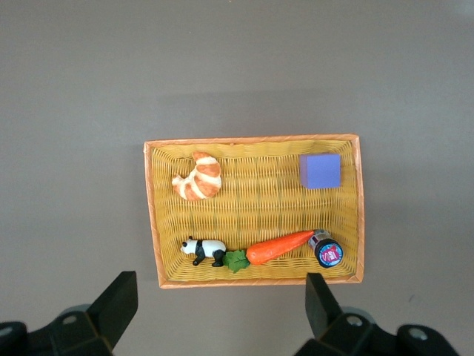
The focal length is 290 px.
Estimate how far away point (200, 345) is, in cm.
63.1
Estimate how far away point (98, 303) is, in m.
0.117
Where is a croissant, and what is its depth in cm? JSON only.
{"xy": [203, 183], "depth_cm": 53.9}
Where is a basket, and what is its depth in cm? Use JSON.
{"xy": [262, 203], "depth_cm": 59.2}
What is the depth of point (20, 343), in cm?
9.6
